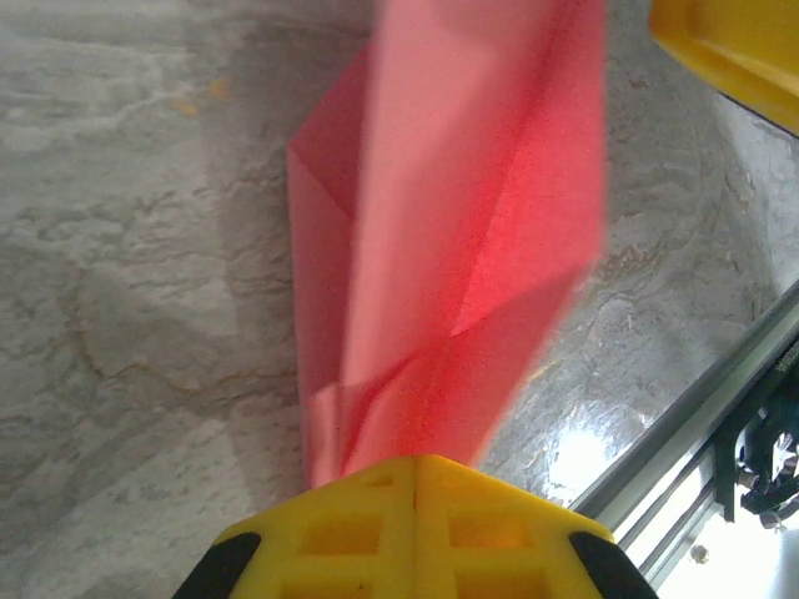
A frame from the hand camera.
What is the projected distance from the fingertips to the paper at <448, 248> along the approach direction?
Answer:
5.2 cm forward.
